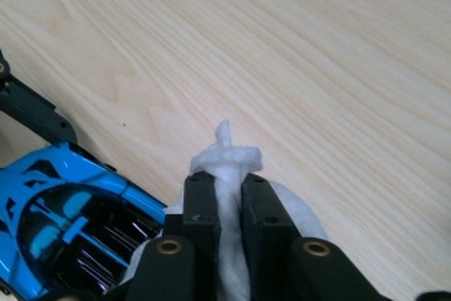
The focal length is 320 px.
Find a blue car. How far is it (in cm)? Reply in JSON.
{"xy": [62, 219], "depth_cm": 13.7}
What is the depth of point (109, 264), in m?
0.13
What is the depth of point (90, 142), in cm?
18.0
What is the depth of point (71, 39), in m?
0.22
